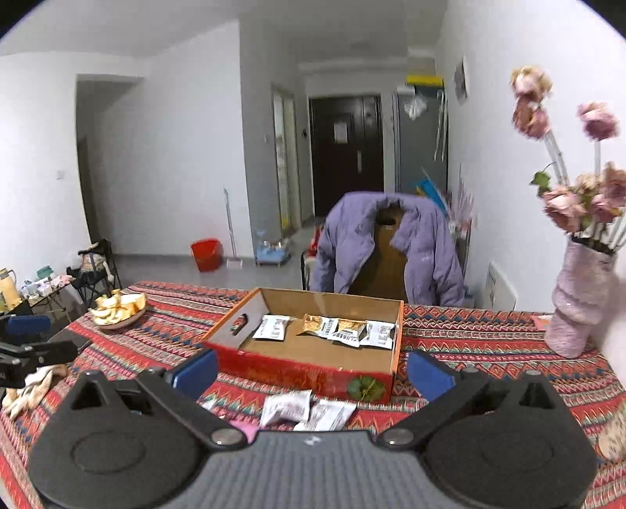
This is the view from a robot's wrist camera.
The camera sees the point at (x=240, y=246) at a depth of 3.028 m.
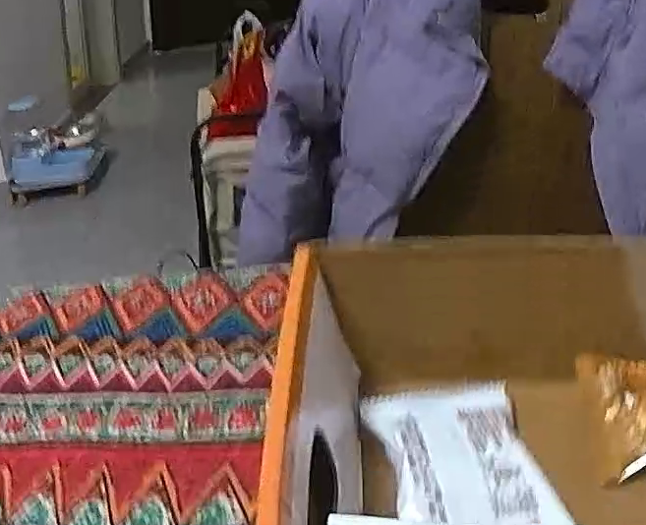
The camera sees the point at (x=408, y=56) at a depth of 0.909 m.
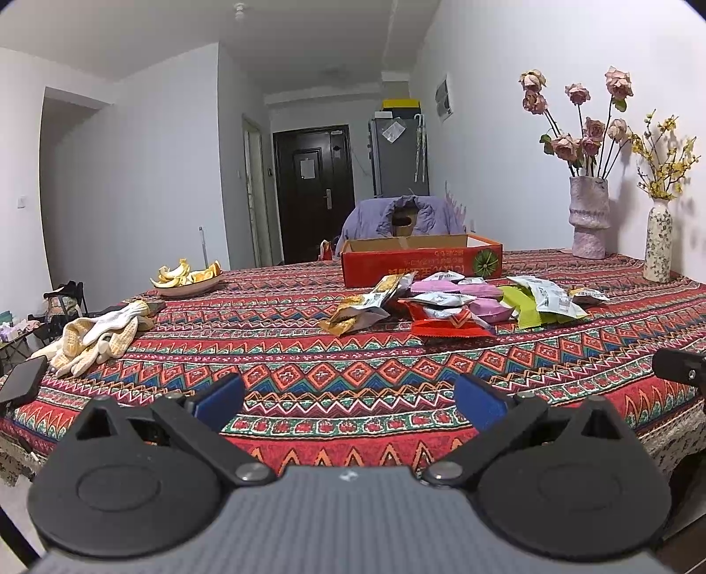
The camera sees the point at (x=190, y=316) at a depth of 0.532 m.
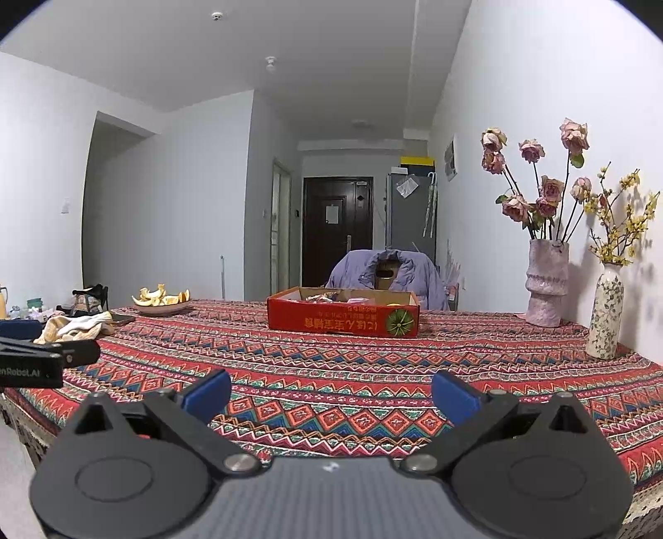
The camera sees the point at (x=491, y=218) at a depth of 1.479 m.
